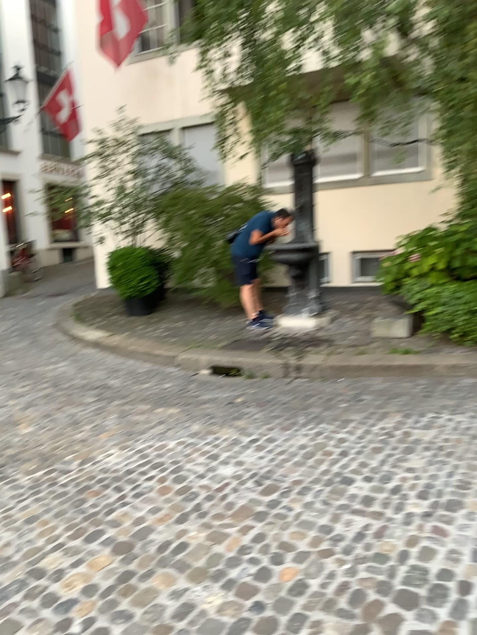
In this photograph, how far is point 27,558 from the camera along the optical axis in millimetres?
2457

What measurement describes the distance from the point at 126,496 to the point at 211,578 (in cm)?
88

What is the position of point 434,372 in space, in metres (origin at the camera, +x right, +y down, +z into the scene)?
(1.79, 0.52, 4.85)

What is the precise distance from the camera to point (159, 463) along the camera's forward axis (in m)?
3.31

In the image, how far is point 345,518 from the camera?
2586 millimetres

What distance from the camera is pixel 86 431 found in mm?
3893

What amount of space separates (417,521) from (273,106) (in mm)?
3733

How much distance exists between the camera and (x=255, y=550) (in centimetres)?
239

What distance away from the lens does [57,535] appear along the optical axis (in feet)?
8.57

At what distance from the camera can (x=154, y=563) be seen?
2.35m

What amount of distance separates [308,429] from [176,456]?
3.13 ft

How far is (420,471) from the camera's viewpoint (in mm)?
3002

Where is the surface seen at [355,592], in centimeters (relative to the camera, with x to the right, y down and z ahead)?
(45, 109, 208)

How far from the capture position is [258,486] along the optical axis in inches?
117

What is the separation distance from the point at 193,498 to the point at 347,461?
0.96 m

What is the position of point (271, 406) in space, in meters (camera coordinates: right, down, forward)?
(0.25, 0.74, 4.28)

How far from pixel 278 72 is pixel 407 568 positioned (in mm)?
3773
